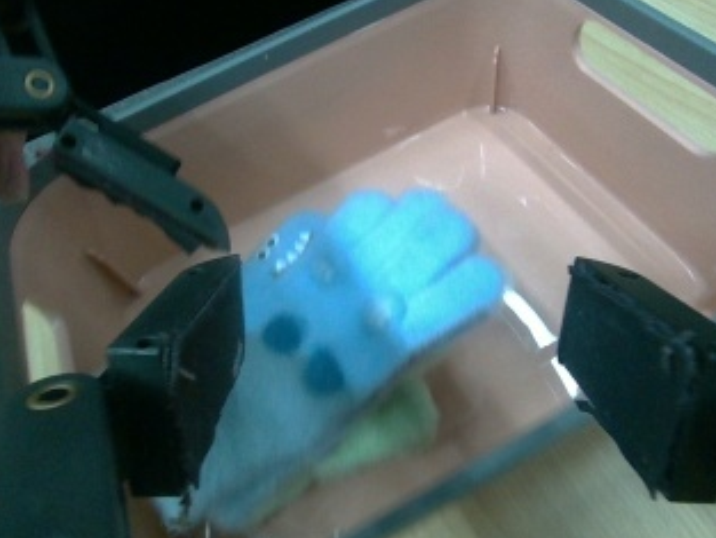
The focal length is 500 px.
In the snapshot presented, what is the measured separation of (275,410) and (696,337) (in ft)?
0.370

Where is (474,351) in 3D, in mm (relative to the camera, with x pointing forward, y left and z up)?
(220, -51, -36)

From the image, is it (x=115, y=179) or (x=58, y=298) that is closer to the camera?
(x=115, y=179)

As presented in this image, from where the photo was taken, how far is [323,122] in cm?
25.6

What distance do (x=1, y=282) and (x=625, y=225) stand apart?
268mm

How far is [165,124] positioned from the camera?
0.220m

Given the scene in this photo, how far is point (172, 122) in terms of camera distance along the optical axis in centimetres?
22.1

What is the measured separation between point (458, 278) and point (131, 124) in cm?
15.6

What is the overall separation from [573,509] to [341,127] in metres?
0.203

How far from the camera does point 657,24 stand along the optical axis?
18.4cm

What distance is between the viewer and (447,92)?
0.278 meters

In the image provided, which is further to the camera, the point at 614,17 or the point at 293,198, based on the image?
the point at 293,198

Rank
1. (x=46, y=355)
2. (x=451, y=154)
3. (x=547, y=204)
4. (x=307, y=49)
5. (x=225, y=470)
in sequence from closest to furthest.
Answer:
(x=225, y=470) < (x=46, y=355) < (x=307, y=49) < (x=547, y=204) < (x=451, y=154)

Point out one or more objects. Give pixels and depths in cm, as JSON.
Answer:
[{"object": "glove", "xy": [351, 305], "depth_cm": 16.0}]

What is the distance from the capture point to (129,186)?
4.04 inches

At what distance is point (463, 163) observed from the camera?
275 mm

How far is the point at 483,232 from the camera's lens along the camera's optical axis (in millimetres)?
251

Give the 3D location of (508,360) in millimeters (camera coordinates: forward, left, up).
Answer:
(215, -65, -40)
